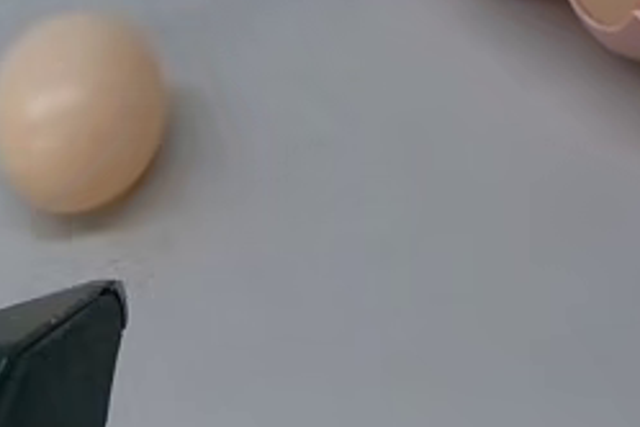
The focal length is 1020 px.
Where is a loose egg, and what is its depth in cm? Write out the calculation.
Pixel: (78, 111)
Edge pixels: (44, 19), (112, 202)
Size in pixels = √((112 − 44)² + (202 − 19)²) = 195 px
Physical size ≈ 4.2 cm
Depth = focal length × physical size ÷ size in pixels = 1020 × 4.2 ÷ 195 = 22.0 cm
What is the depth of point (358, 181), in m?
0.230
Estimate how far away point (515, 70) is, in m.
0.250
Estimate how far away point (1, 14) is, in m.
0.273
